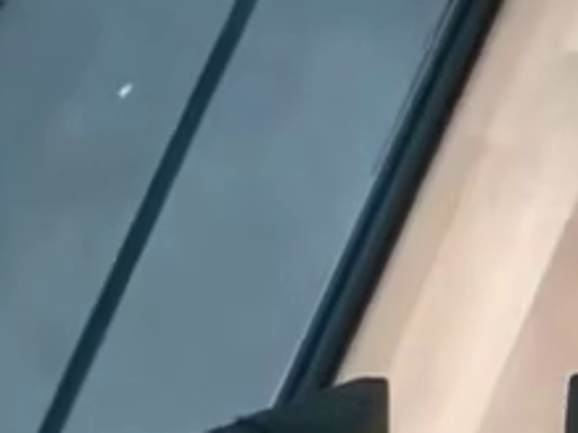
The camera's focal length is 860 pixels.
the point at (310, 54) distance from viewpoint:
1.73 metres
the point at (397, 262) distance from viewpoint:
0.52 metres
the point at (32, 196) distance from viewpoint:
2.15 metres
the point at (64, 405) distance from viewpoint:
1.79 metres
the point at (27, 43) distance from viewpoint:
2.38 metres
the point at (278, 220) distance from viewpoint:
1.62 metres
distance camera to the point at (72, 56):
2.24 metres
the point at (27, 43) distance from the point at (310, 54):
0.98 metres
